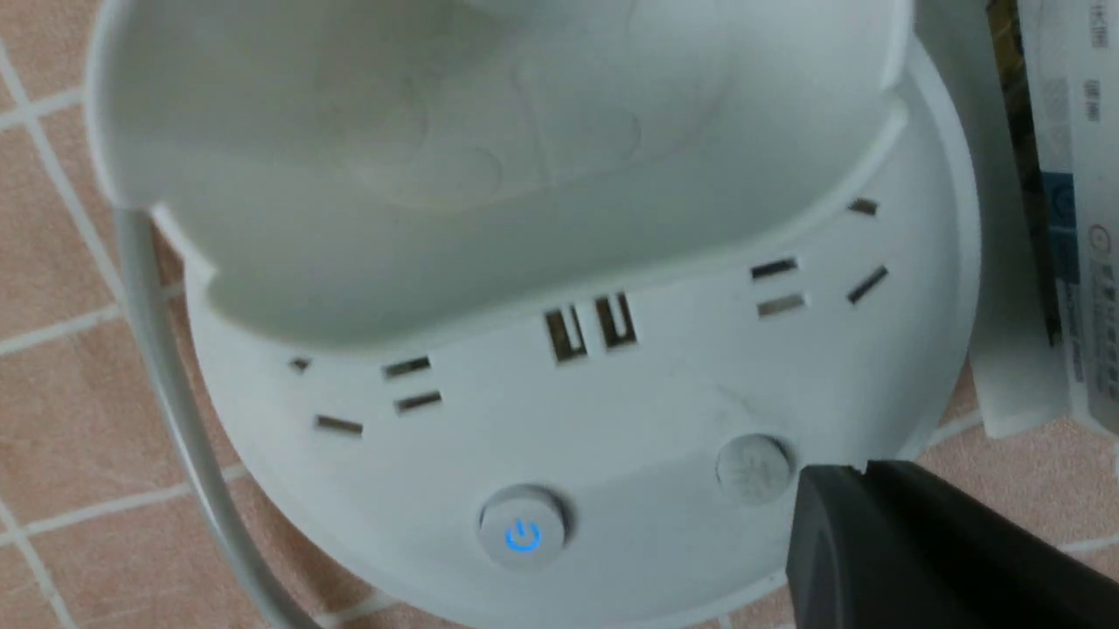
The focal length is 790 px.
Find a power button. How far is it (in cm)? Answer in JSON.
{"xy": [522, 525], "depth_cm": 13.3}
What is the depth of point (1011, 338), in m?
0.157
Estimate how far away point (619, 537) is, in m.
0.139
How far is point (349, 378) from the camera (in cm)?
12.7
